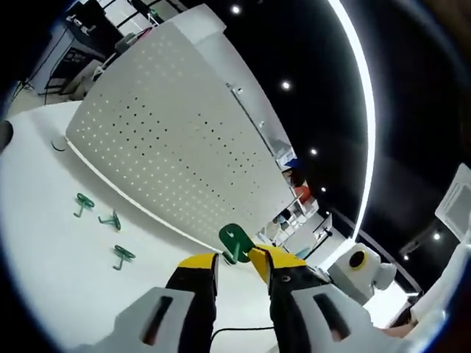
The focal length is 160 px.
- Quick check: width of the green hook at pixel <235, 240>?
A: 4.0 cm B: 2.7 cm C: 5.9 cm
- B
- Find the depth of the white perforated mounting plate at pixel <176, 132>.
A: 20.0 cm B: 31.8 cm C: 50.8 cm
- B
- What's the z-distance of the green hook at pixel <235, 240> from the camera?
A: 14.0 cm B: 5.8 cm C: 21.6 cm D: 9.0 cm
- A
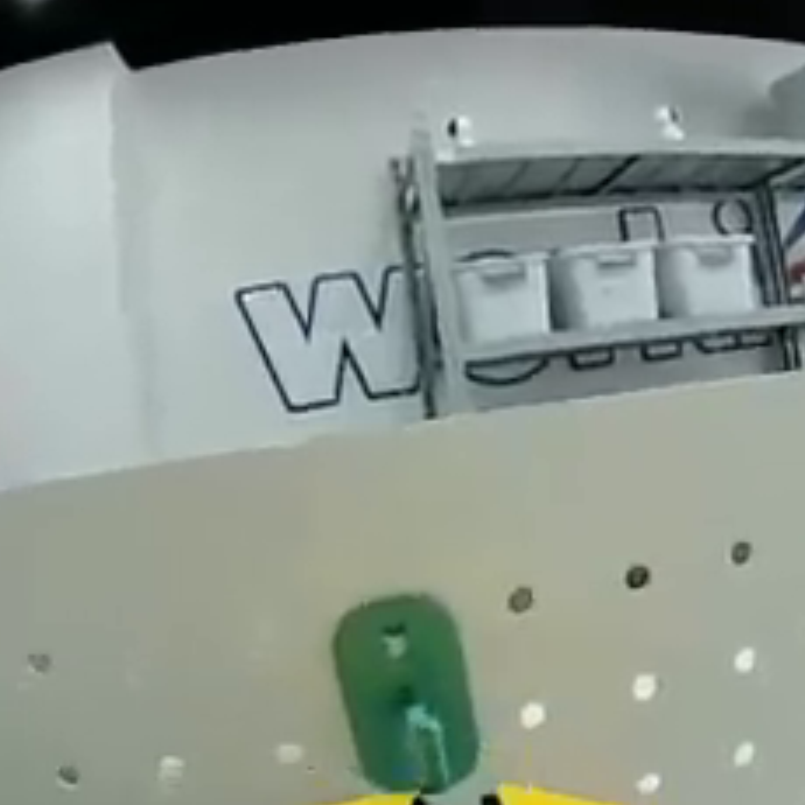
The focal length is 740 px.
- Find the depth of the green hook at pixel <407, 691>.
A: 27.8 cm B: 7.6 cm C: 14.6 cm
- C
